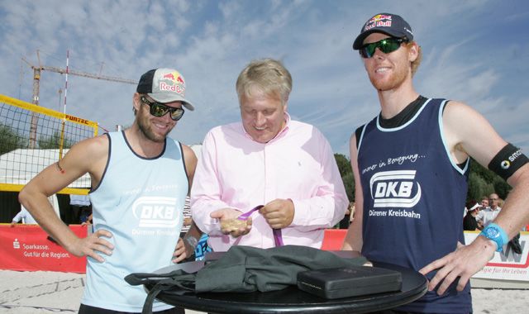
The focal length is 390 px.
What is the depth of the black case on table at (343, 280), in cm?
122.4
